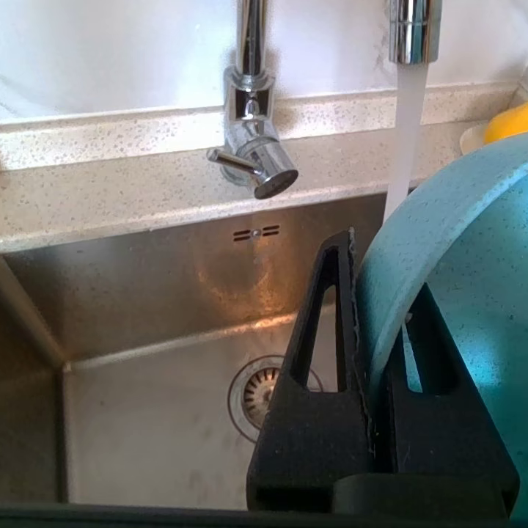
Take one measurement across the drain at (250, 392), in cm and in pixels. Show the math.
Actual span: about 9.3 cm
Opposite edges: (239, 431), (261, 357)
Apparent span = sqrt((261 - 239)^2 + (431 - 357)^2) = 77 px
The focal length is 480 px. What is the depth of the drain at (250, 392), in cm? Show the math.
Depth = focal length * actual span / apparent span = 480 * 9.3 / 77 = 58.0 cm
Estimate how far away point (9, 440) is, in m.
0.39
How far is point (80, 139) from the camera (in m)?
0.46
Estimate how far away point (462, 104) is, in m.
0.60
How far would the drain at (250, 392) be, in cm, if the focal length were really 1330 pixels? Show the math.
Depth = focal length * actual span / apparent span = 1330 * 9.3 / 77 = 160.6 cm
